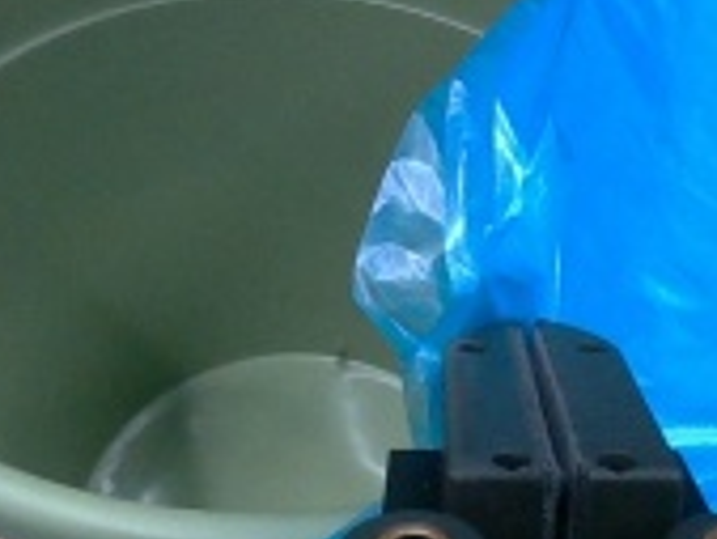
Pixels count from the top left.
Q1. What's the distance from my viewpoint to pixel (x=120, y=439)? No need to be exact.
A1. 329 millimeters

Q2. Depth estimate for pixel (x=6, y=439), please. No need to be exact.
A2. 270 millimeters

Q3. Work out how far pixel (x=150, y=154) is from the camera's viewpoint. No need to be exact.
A3. 298 millimeters

Q4. Could you work out the distance between pixel (x=184, y=87) and pixel (x=159, y=481)? No need to be exact.
A4. 135 millimeters

